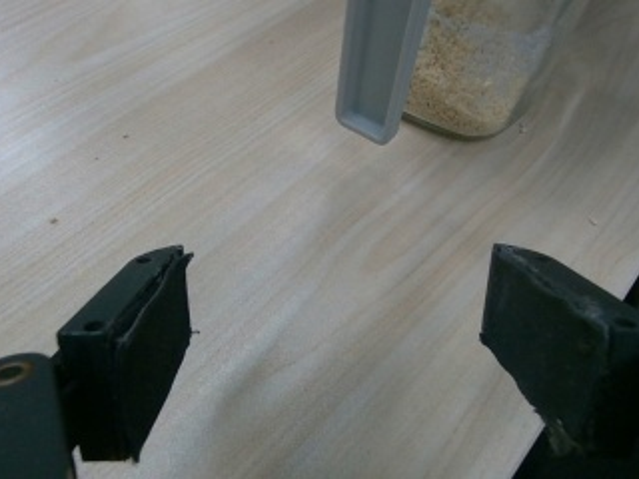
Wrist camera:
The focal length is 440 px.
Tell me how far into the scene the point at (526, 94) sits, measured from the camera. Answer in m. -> approx. 0.168 meters
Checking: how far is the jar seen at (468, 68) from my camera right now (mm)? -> approx. 149 millimeters
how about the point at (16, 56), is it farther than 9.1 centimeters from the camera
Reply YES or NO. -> YES
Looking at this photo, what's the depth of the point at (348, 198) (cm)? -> approx. 16.0 centimeters
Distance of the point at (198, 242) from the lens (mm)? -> approx. 148 millimeters
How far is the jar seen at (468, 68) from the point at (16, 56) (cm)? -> approx. 20.0 centimeters
